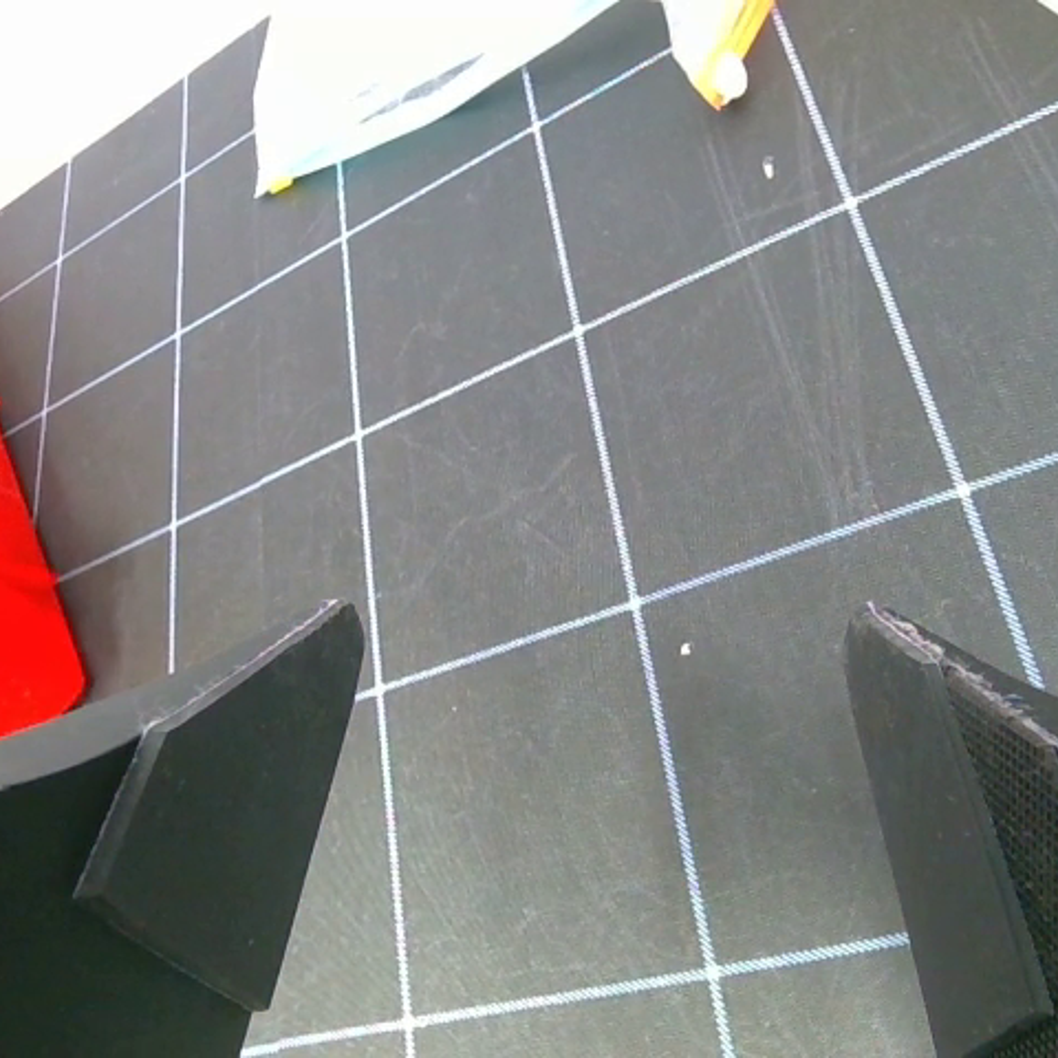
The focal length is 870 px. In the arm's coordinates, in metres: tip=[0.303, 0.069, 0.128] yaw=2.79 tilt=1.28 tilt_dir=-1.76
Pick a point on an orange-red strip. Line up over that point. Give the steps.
Orange-red strip: pixel (726, 60)
Spot straight below the gripper: (791, 721)
Offset right in the image ≈ -0.001 m
Offset up in the image ≈ 0.233 m
Image right, in the arm's axes = (cos(yaw), sin(yaw)) = (cos(2.79), sin(2.79)) = (-0.939, 0.344)
Image up, in the arm's axes = (-sin(yaw), cos(yaw)) = (-0.344, -0.939)
Move = offset right × image right + offset up × image up = -0.001 × (-0.939, 0.344) + 0.233 × (-0.344, -0.939) = (-0.079, -0.219) m
Target = tip + move = (0.303, 0.069) + (-0.079, -0.219) = (0.224, -0.150) m
Length of the move = √((-0.079)² + (-0.219)²) = 0.233 m
Already lined up (within 0.02 m)? 0.233 ≥ 0.02, so no
